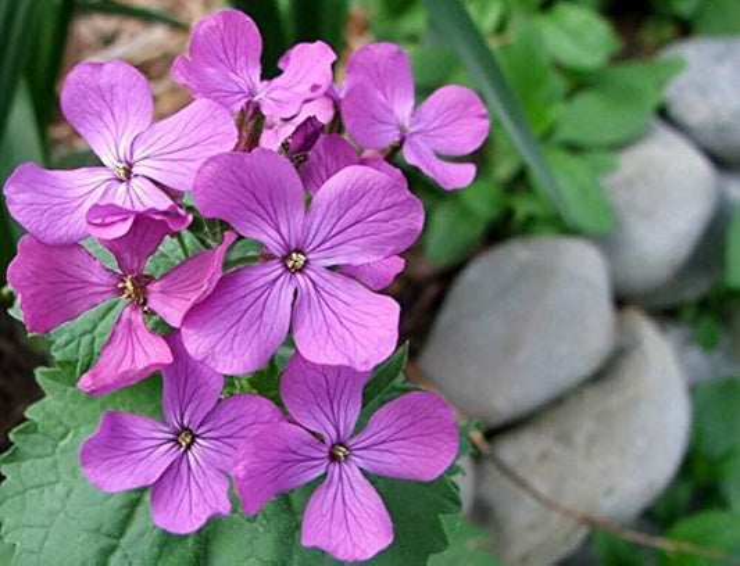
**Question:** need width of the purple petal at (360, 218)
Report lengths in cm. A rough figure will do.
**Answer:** About 1 centimeter, judging by the image.

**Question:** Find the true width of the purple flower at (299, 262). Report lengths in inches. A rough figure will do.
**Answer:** Just about 1 inch.

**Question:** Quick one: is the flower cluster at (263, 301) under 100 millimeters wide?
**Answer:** Yes.

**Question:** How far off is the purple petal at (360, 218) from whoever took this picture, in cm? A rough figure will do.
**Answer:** 21 centimeters.

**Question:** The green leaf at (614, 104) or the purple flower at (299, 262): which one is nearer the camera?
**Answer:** The nearer one is the purple flower.

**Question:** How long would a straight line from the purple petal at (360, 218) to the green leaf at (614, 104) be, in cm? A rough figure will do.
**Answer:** About 23 centimeters apart.

